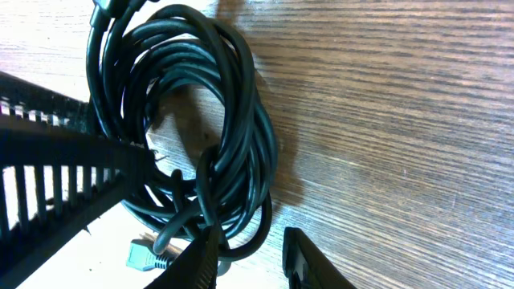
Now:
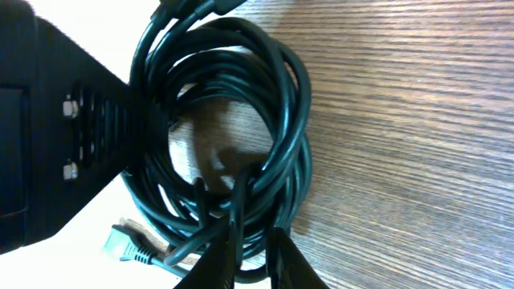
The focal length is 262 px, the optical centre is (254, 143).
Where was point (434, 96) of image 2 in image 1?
[349, 55]
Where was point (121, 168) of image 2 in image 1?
moved
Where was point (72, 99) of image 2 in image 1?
moved
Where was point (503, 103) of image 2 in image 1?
[408, 59]
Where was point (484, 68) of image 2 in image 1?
[393, 24]
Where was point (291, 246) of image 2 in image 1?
on the gripper
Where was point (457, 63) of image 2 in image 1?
[369, 19]
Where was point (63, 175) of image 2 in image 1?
moved
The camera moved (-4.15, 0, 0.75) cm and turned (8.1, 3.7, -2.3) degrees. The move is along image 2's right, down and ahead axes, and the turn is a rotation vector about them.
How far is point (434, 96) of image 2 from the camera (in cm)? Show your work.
In image 1: (349, 55)
Lens distortion: small
Corrected for the turn = (349, 55) rotated by (-8.1, -3.7, 2.3) degrees = (330, 99)
Shift in x = 330 - 434 = -104 px
Pixels from centre = 330 - 254 = 76 px
Depth = (focal length · move right - pixels from centre · move ahead) / shift = (262 · (-4.15) - 76 · 0.75) / (-104) = (-1087.3 - 57) / (-104) = -1144.3 / (-104) = 11.0 cm
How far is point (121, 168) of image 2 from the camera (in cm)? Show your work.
In image 1: it moved, so can't triangulate
Depth by eye ≈ 11.6 cm
